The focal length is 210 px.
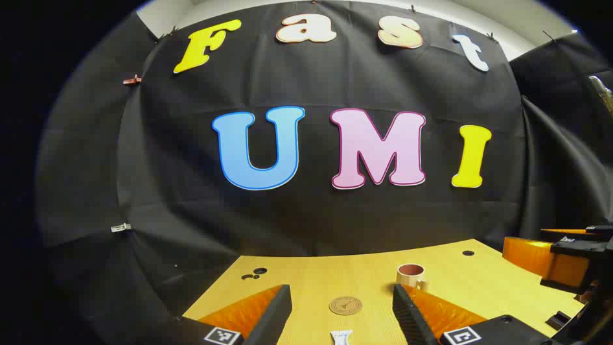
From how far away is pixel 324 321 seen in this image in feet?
1.238

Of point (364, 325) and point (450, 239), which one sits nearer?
point (364, 325)

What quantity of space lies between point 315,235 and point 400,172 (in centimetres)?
43.0

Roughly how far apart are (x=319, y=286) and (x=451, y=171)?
712 millimetres

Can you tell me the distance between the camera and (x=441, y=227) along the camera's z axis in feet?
2.392

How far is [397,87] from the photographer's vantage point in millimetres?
685

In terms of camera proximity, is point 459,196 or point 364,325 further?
point 459,196

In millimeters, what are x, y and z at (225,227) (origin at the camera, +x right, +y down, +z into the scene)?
(-333, 236, 769)

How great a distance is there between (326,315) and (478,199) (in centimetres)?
83.8

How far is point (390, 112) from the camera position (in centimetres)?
69.9

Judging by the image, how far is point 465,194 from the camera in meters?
0.700

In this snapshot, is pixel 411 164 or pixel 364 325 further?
pixel 411 164

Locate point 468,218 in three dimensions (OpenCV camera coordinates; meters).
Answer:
(0.722, 0.217, 0.707)

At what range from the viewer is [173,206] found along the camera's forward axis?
2.358 feet

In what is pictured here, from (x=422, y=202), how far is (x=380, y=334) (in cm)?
59.5

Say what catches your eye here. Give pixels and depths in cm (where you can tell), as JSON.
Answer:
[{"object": "coaster", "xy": [345, 305], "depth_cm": 43.9}, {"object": "cup", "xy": [410, 275]}, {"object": "desktop", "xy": [375, 268], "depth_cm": 63.6}]

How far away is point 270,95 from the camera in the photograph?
723 millimetres

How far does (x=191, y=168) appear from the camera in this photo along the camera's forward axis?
750 millimetres
